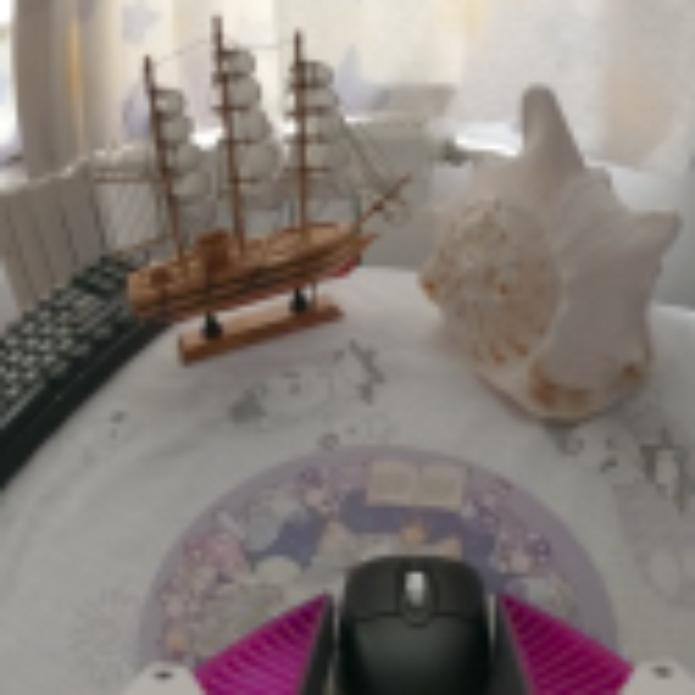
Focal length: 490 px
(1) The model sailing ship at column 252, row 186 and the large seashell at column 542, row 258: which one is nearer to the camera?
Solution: The large seashell.
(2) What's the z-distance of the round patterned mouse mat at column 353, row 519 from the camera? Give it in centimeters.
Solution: 23.7 cm.
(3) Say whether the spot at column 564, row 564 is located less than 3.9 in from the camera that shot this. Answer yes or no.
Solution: No.
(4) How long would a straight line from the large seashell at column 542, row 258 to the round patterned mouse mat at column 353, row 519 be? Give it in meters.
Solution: 0.186 m.
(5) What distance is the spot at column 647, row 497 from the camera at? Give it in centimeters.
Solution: 23.1 cm.
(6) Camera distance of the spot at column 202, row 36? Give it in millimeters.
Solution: 495 mm.
